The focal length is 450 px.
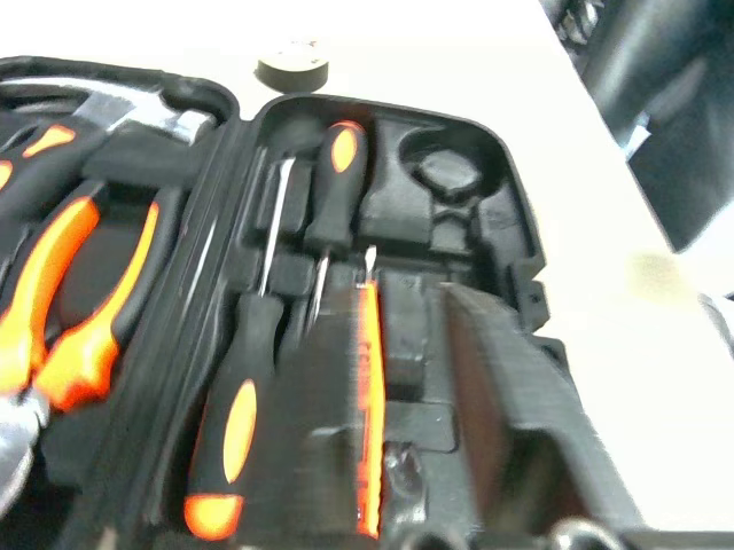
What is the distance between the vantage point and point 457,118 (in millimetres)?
232

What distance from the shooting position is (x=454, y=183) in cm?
21.9

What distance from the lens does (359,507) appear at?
68 mm

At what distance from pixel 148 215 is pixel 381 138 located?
111mm

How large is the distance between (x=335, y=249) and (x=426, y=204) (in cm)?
4.9

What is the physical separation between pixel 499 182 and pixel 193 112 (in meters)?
0.156

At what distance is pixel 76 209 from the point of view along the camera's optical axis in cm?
16.9

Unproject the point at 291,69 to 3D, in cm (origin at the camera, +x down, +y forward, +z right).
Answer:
(-12.4, 27.1, -4.4)

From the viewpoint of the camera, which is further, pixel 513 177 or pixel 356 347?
pixel 513 177

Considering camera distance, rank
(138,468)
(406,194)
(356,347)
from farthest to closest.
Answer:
(406,194), (138,468), (356,347)

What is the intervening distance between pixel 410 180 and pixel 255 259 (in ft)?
0.269

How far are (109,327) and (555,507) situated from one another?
0.418ft

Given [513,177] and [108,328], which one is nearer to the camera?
[108,328]

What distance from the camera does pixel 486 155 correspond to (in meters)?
0.234

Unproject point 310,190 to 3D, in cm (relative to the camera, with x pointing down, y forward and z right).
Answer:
(-3.7, 19.5, -2.4)

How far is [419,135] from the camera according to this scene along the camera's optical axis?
0.228 metres

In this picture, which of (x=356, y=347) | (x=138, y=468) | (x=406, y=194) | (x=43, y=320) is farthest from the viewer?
(x=406, y=194)

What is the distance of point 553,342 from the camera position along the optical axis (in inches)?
7.05

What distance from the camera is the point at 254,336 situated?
0.138 metres

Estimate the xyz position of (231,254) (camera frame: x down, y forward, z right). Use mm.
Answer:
(-7, 161, -47)

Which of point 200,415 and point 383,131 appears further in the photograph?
point 383,131

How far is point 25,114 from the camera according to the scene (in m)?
0.212

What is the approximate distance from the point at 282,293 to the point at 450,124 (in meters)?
0.135
